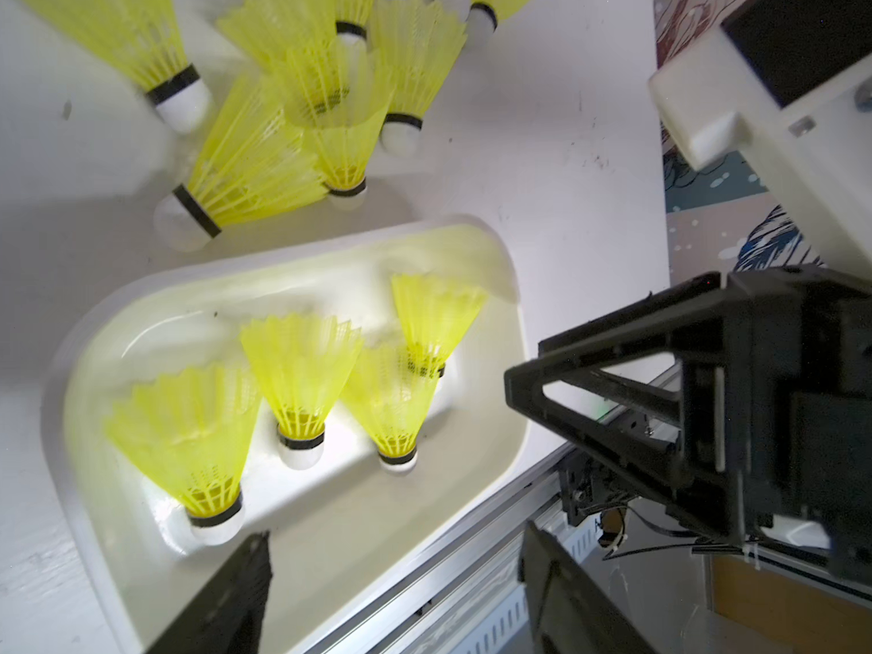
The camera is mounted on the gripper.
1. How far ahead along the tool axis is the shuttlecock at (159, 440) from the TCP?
6.5 centimetres
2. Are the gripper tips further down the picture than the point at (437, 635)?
no
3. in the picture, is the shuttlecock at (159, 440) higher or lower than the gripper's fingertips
higher
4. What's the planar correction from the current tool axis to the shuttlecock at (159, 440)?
10.3 centimetres left; 2.6 centimetres down
